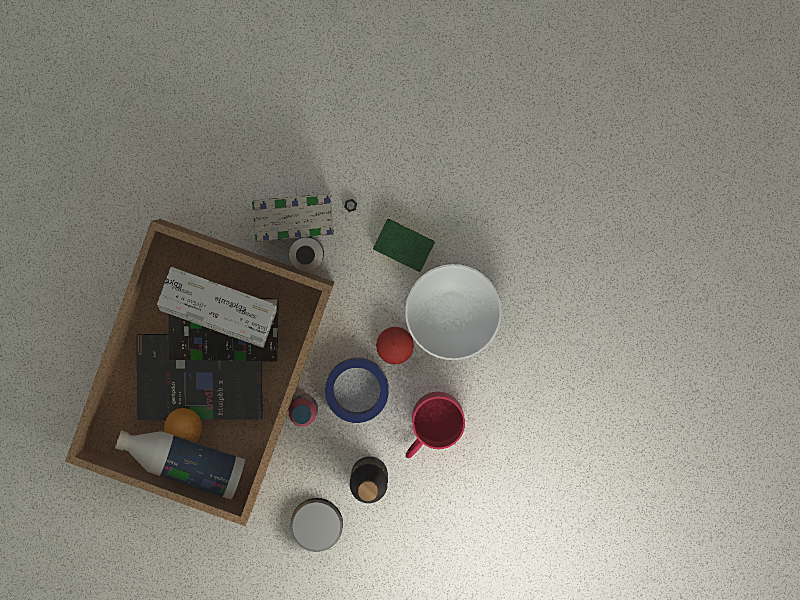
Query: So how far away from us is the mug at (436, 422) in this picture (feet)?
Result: 14.4 feet
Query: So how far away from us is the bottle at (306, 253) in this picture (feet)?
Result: 13.9 feet
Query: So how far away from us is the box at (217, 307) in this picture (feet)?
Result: 13.7 feet
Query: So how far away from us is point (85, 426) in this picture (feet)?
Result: 13.8 feet
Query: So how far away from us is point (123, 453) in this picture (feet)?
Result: 14.4 feet
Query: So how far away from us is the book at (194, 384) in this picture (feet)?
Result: 14.3 feet
